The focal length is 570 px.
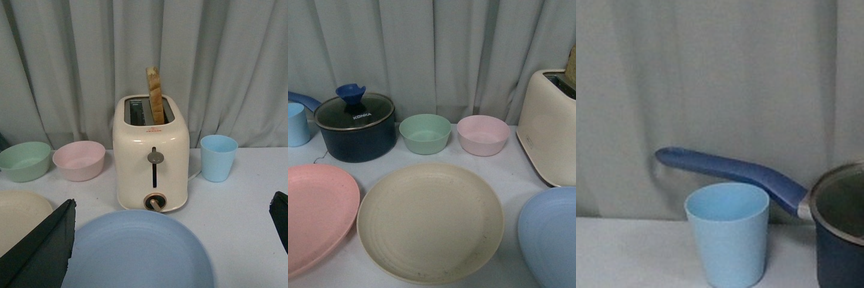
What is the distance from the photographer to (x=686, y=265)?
0.588 metres

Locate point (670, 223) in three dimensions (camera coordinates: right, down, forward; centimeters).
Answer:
(-5.6, 9.2, 67.3)

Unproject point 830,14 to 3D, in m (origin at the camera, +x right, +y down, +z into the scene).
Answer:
(0.098, -0.114, 0.513)

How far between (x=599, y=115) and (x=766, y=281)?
0.230 metres

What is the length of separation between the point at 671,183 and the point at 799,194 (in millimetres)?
156

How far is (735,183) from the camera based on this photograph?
1.825 feet

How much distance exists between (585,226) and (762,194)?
9.69 inches

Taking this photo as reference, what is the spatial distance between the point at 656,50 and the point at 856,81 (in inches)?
7.45

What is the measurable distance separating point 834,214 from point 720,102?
0.541 ft

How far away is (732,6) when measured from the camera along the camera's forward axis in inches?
20.63

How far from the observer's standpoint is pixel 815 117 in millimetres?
559

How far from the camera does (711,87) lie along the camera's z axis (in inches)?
22.17

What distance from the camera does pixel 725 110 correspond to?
57.2cm

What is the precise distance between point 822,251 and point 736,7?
227 mm

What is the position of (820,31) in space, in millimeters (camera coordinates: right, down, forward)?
(91, -101, 522)

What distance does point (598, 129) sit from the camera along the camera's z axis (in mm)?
606

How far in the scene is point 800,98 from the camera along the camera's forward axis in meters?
0.553

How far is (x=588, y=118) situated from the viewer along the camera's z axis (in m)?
0.601
